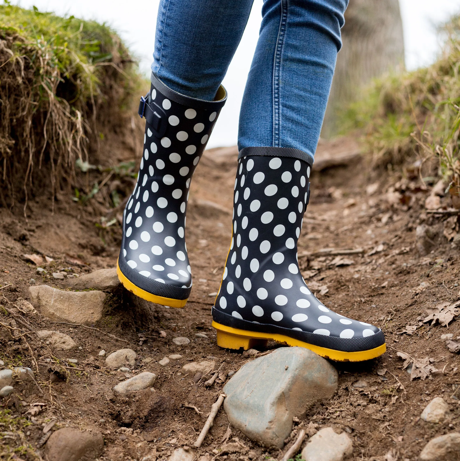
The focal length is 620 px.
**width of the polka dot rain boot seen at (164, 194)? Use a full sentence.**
The estimated width of the polka dot rain boot seen at (164, 194) is 3.5 in.

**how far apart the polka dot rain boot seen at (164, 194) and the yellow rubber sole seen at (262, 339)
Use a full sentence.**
The actual distance between the polka dot rain boot seen at (164, 194) and the yellow rubber sole seen at (262, 339) is close to 11.6 in.

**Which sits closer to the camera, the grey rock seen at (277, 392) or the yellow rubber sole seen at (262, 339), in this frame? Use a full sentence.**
Of the grey rock seen at (277, 392) and the yellow rubber sole seen at (262, 339), the camera is closer to the grey rock.

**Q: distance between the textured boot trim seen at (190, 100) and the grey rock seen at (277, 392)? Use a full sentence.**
The textured boot trim seen at (190, 100) and the grey rock seen at (277, 392) are 18.3 in apart.

